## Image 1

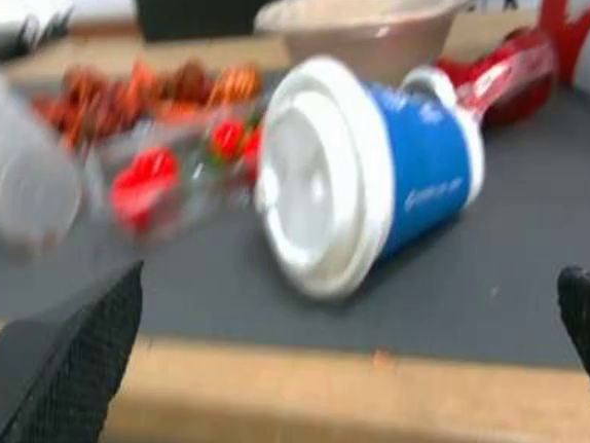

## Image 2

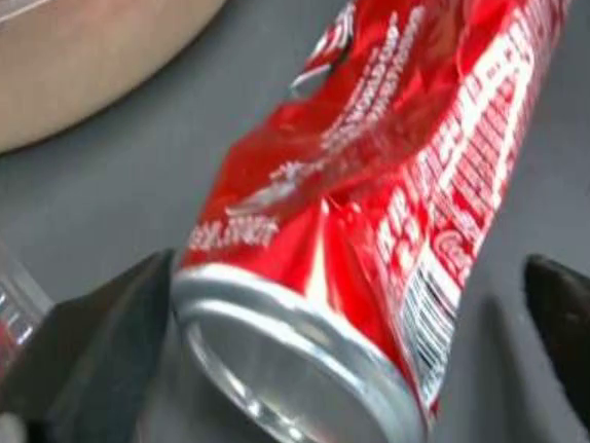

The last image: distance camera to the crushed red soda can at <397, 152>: 98 mm
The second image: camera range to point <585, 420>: 101 mm
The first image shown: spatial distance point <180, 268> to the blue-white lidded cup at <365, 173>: 138 mm
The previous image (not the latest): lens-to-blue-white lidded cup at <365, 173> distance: 224 mm
